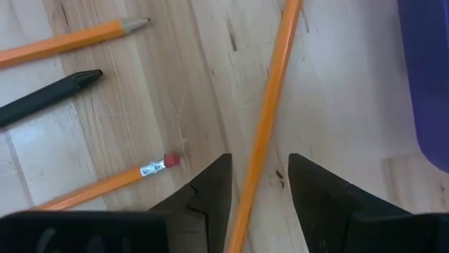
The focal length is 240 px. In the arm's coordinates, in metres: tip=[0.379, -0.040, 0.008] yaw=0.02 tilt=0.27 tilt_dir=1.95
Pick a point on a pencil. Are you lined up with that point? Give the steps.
Pencil: at (268, 127)
Where the gripper would land: (262, 153)
Error right in the image ≈ 0.003 m
Error up in the image ≈ 0.014 m
Image right, in the arm's axes = (cos(yaw), sin(yaw)) = (cos(0.02), sin(0.02)) = (1.000, 0.020)
Image up, in the arm's axes = (-sin(yaw), cos(yaw)) = (-0.020, 1.000)
Move = error right × image right + error up × image up = 0.003 × (1.000, 0.020) + 0.014 × (-0.020, 1.000) = (0.003, 0.014) m
Target = tip + move = (0.379, -0.040) + (0.003, 0.014) = (0.382, -0.026) m
Length of the move = √(0.003² + 0.014²) = 0.014 m
Lined up (within 0.02 m)? 0.014 < 0.02, so yes
